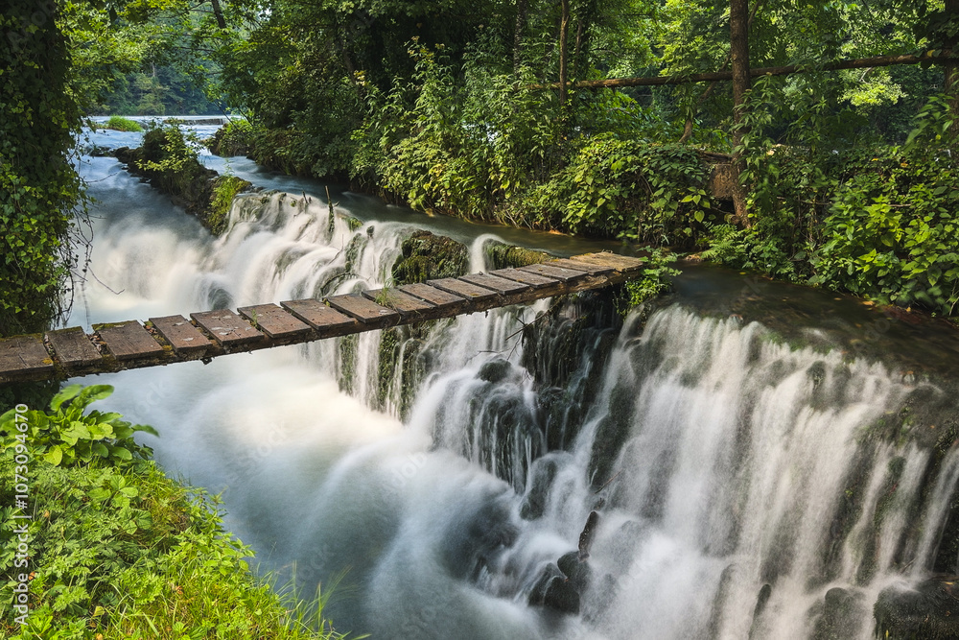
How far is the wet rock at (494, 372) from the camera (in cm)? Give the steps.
Edges: (479, 371), (510, 370)
True span ≈ 33.5 cm
Span in the image = √((510 − 479)² + (371 − 370)²) = 31 px
Focal length ≈ 660 px
Distance = focal length × true span / span in the image = 660 × 33.5 / 31 = 713.2 cm
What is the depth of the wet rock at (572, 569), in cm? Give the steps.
Edges: (560, 557), (585, 588)
True span ≈ 32.6 cm
Span in the image = √((585 − 560)² + (588 − 557)²) = 40 px
Distance = focal length × true span / span in the image = 660 × 32.6 / 40 = 537.9 cm
